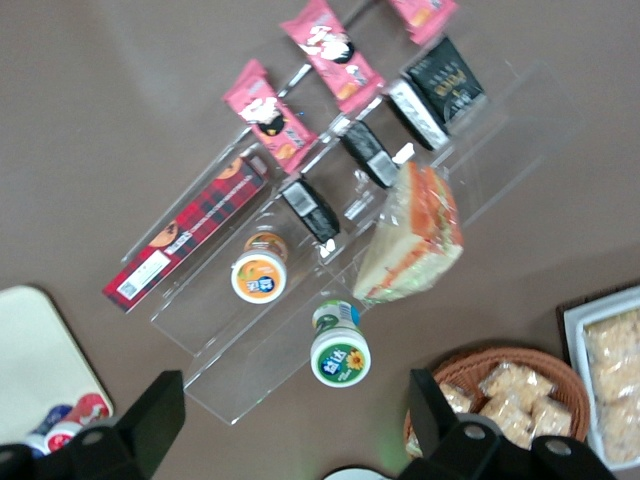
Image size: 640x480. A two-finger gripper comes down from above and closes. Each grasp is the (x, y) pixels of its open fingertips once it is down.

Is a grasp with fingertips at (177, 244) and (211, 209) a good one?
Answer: No

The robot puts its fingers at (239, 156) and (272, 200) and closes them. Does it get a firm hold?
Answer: No

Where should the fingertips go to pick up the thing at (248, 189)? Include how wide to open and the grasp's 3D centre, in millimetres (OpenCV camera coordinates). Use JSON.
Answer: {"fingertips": [[168, 213], [206, 249]], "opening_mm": 61, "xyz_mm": [-164, -10, 464]}

